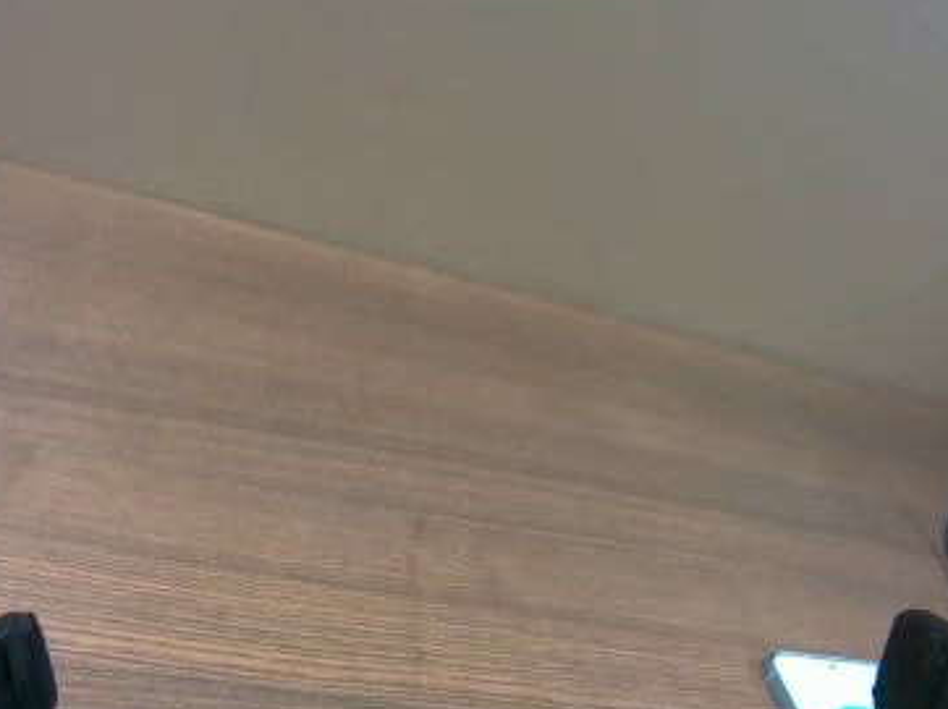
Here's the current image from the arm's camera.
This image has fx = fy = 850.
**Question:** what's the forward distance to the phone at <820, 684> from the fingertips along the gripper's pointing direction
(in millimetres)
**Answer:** Approx. 200 mm.

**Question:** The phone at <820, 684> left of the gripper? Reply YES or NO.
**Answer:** NO.

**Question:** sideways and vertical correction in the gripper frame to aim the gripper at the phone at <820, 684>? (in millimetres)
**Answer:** 155 mm to the right / 220 mm down.

